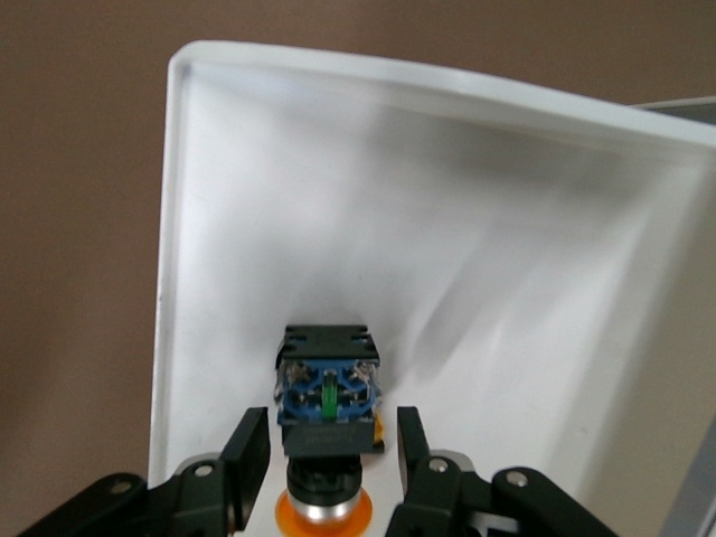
Q: Estimate depth: the surface at (x=75, y=473). (Unit: centimeters)
A: Roughly 41.4 centimeters.
Q: Who is nearer to the camera, the yellow button at (x=324, y=408) or the surface at (x=1, y=350)?
A: The yellow button at (x=324, y=408).
Q: The surface at (x=640, y=464) vs the surface at (x=135, y=135), which is nearer the lens?
A: The surface at (x=640, y=464).
Q: Give me the direct distance from the yellow button at (x=324, y=408) to the surface at (x=1, y=350). (Unit: centimeters)
A: Roughly 36.6 centimeters.
Q: Say the depth of the surface at (x=503, y=290). (Unit: centimeters)
A: Roughly 17.9 centimeters.
Q: Would the surface at (x=250, y=263) be farther from the viewpoint than the surface at (x=119, y=178)?
A: Nope.
